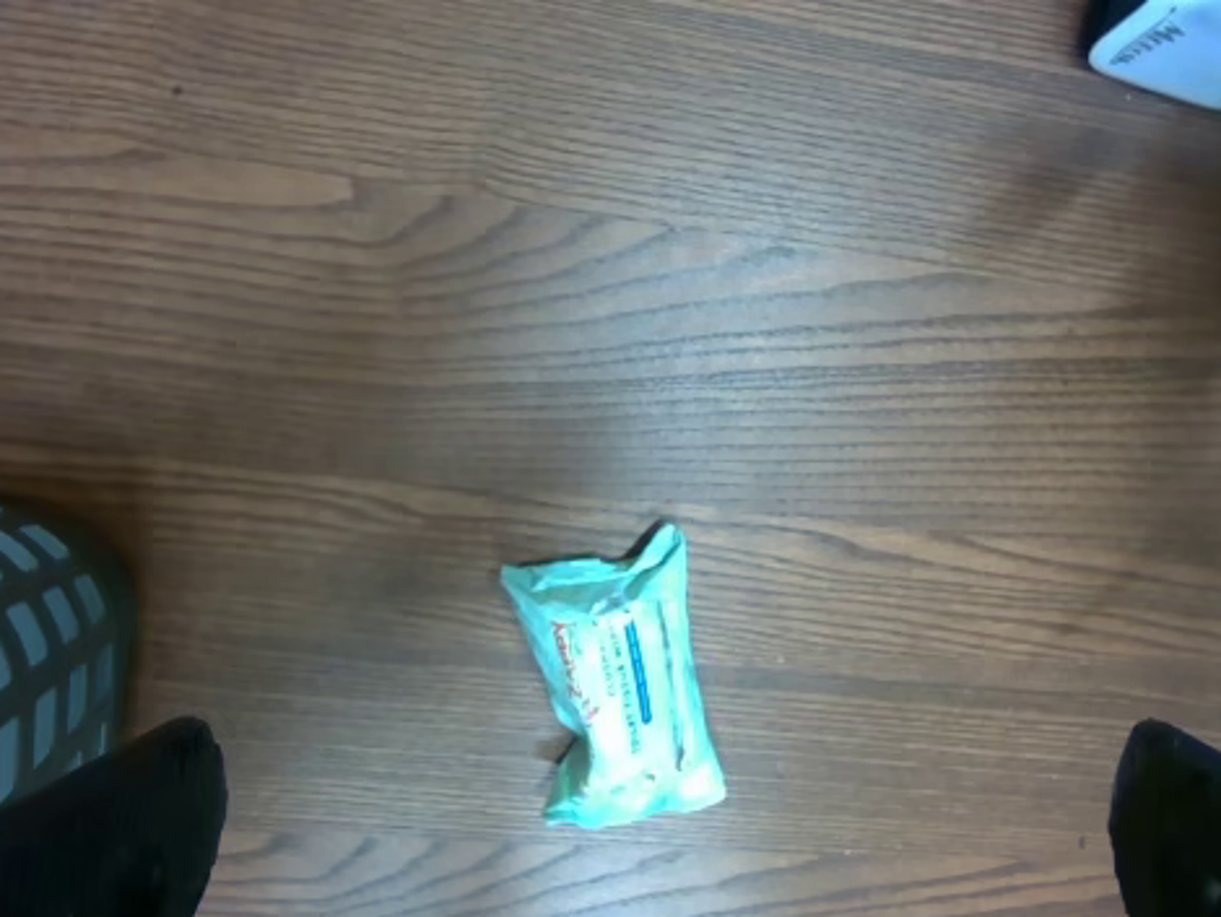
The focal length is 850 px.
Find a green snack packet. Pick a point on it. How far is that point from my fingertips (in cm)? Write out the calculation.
Where the fingertips would meet: pixel (649, 768), depth ≈ 9.5 cm
Green snack packet: pixel (604, 609), depth ≈ 34.9 cm
Ahead = object depth - fingertip depth = 34.9 - 9.5 = 25.4 cm
Right of the fingertips ≈ -2.1 cm
Down from the fingertips ≈ 2.4 cm
Straight-line distance = sqrt(ahead^2 + right^2 + down^2) = sqrt(25.4^2 + (-2.1)^2 + 2.4^2) = 25.6 cm
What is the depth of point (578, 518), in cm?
37.2
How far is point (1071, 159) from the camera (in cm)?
38.3
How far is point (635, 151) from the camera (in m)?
0.356
